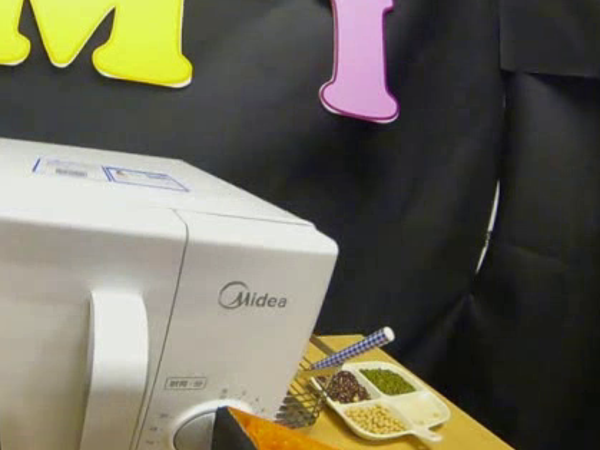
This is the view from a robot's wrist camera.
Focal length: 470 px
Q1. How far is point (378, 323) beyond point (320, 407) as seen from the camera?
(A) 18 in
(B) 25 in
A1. A

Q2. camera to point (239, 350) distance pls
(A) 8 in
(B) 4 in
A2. A

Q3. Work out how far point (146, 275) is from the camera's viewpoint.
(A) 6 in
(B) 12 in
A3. A

